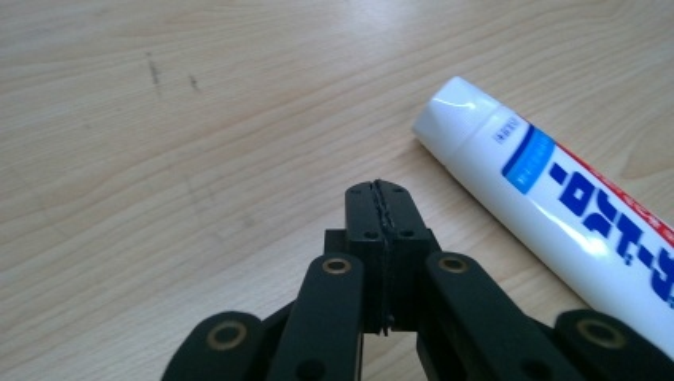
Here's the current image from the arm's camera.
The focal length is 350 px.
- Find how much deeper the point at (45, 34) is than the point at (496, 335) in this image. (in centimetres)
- The distance from the camera to the point at (45, 34) exceeds that to the point at (496, 335) by 17.5 centimetres.
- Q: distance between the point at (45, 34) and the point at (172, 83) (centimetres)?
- The straight-line distance between the point at (45, 34) and the point at (172, 83) is 10.3 centimetres.
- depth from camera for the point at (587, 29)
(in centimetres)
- From the lens, the point at (587, 29) is about 23.6 centimetres away.
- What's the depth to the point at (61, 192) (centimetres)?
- The z-distance from the camera to the point at (61, 192) is 17.4 centimetres.
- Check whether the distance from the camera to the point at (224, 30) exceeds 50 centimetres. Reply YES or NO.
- NO.
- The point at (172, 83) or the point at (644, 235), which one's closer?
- Of the point at (644, 235) and the point at (172, 83), the shallower in depth is the point at (644, 235).
